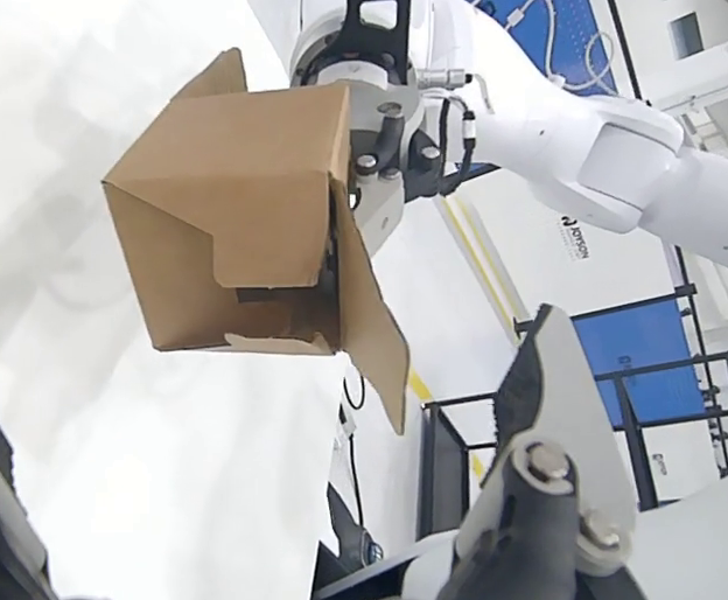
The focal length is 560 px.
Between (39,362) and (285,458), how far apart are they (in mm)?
255

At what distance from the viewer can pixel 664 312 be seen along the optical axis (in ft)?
12.222

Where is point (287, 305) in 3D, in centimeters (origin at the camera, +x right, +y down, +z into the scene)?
(-2.9, 0.2, 21.4)

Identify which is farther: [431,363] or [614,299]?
[614,299]

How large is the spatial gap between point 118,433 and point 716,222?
494 millimetres

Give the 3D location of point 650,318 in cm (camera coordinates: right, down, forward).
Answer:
(172.4, 10.7, 375.4)

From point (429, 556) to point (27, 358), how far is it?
53.8 centimetres

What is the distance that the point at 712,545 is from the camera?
47.2 cm

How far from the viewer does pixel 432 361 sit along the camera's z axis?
8.735ft

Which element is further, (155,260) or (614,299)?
(614,299)

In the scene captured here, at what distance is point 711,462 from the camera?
405.9cm

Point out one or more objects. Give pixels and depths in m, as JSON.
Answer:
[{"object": "carton", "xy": [222, 204], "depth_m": 0.180}]

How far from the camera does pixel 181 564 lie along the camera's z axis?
34.3 centimetres

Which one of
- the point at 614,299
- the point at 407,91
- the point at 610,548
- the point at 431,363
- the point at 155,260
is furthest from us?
the point at 614,299

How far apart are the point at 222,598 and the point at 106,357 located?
0.184 m

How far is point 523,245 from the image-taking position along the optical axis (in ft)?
12.715

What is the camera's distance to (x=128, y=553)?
305 mm

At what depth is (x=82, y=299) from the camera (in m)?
0.315
